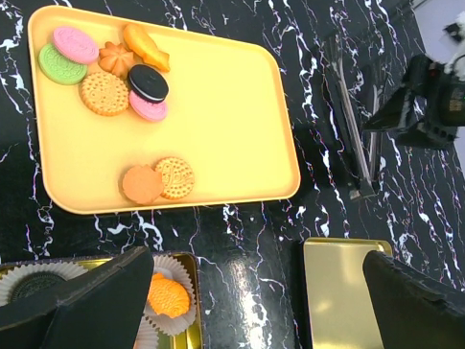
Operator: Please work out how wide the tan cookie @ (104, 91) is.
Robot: 4.5 centimeters
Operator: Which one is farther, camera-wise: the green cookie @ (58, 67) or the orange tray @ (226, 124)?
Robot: The orange tray
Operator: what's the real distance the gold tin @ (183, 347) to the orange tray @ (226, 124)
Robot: 27.2 centimeters
